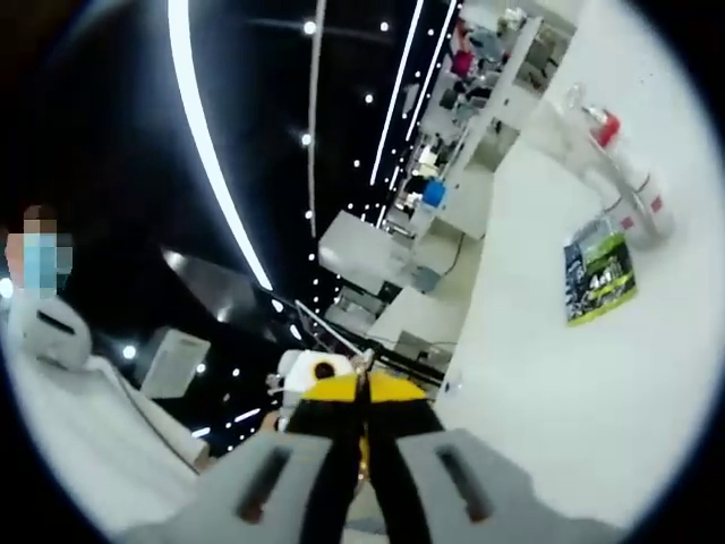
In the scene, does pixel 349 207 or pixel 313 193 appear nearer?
pixel 313 193

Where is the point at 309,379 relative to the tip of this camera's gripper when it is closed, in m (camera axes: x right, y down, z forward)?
(-0.065, 0.054, 0.087)

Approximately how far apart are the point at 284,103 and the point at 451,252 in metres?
3.18

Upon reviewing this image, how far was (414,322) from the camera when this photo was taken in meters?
2.01

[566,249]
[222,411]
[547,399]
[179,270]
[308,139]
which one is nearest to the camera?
[547,399]

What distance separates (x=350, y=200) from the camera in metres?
5.23

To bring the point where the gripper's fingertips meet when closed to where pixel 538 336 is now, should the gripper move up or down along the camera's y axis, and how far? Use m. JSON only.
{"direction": "down", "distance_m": 0.043}

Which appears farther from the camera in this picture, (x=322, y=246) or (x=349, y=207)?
(x=349, y=207)

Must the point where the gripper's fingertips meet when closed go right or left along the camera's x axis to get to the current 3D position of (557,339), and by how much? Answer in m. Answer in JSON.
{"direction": "right", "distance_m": 0.244}

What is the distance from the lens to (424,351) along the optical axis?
199.0 centimetres

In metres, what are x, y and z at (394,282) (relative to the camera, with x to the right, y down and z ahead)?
(0.558, 0.246, 4.289)

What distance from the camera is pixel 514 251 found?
18.67 inches

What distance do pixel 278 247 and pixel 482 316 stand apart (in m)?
3.80

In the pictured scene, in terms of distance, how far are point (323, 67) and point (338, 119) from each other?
3.572 feet

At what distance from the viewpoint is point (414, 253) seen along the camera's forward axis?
3749 mm

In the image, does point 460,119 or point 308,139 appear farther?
point 460,119

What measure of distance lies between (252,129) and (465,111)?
3856mm

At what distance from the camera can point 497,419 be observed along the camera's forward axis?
25.0 cm

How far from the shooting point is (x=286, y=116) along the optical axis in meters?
2.31

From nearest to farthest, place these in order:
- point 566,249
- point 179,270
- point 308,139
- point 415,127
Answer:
point 566,249
point 179,270
point 308,139
point 415,127

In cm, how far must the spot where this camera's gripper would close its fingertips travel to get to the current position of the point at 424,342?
198.6

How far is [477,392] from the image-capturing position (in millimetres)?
345

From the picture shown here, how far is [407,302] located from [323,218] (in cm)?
318.6

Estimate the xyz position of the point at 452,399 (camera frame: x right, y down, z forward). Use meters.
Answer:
(0.180, 0.266, 0.407)

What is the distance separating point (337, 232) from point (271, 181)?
1964 mm

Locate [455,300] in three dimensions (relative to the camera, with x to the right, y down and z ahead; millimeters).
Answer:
(1169, 403, 2848)

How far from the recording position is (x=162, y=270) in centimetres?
180.3
